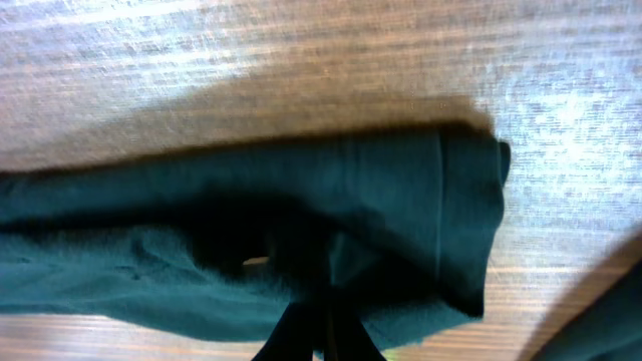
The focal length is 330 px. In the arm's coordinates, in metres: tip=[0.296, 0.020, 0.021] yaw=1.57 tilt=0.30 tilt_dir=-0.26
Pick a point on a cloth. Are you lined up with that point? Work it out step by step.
Cloth: pixel (366, 210)
Spot straight below the gripper: (322, 247)
Error right in the picture ~ 0.014 m
Error up in the picture ~ 0.012 m
Picture right, in the arm's axes = (cos(yaw), sin(yaw)) = (cos(1.57), sin(1.57)) = (0.001, 1.000)
Picture up, in the arm's axes = (-sin(yaw), cos(yaw)) = (-1.000, 0.001)
Move = error right * picture right + error up * picture up = 0.014 * (0.001, 1.000) + 0.012 * (-1.000, 0.001) = (-0.012, 0.014) m
Goal = tip + move = (0.296, 0.020) + (-0.012, 0.014) = (0.284, 0.034) m
Length of the move = sqrt((-0.012)**2 + 0.014**2) = 0.018 m
Lined up (within 0.02 m)? 0.018 < 0.02, so yes
